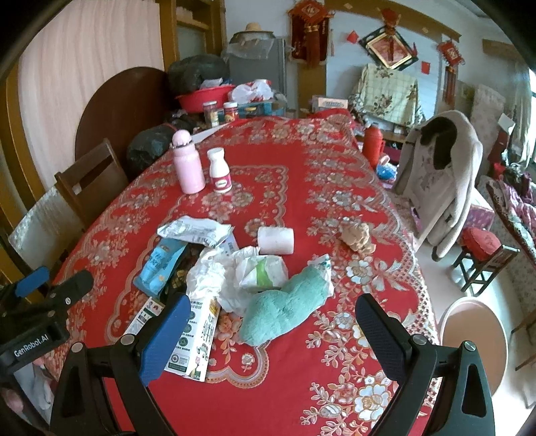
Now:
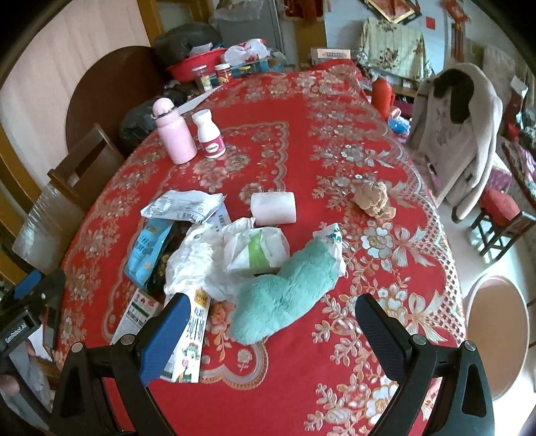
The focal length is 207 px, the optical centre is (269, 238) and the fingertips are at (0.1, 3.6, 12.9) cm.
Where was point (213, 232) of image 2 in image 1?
[224, 256]
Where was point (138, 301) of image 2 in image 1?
[150, 307]
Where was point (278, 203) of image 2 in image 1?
[279, 236]
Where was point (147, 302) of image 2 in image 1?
[161, 309]
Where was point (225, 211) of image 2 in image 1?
[234, 240]
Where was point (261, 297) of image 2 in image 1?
[268, 306]
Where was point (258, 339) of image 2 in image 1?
[263, 341]
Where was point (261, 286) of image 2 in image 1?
[268, 297]
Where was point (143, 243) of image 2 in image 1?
[157, 259]
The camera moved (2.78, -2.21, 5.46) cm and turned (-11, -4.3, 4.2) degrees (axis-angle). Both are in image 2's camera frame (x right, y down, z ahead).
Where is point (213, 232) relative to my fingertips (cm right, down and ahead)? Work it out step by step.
Same point in image 1: (224, 256)
Lens distortion: small
With the camera's turn undone = (224, 256) rotated by (11, 4.3, -4.2) degrees = (240, 219)
Disparity in x = 240 − 213 = 27 px
Pixels from centre = 240 − 269 = -29 px
Depth = (focal length × move right − pixels from centre × move ahead) ÷ disparity = (207 × 2.78 − (-29) × 5.46) ÷ 27 = (575.46 − (-158.34)) ÷ 27 = 733.8 ÷ 27 = 27.2 cm
Right of the camera ≈ -7.5 cm
Down from the camera ≈ -0.8 cm
Offset = (right, down, depth) − fingertips = (-7.5, -0.8, 27.2) − (0.1, 3.6, 12.9) = (-7.6, -4.4, 14.3) cm
Between the fingers? no
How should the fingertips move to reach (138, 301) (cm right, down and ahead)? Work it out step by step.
Same point in image 1: (150, 307)
Lens distortion: too large to triangulate
Estimated depth ≈ 22.2 cm
Right of the camera ≈ -17.2 cm
Down from the camera ≈ 8.2 cm
Offset = (right, down, depth) − fingertips = (-17.2, 8.2, 22.2) − (0.1, 3.6, 12.9) = (-17.3, 4.6, 9.3) cm
Between the fingers? no
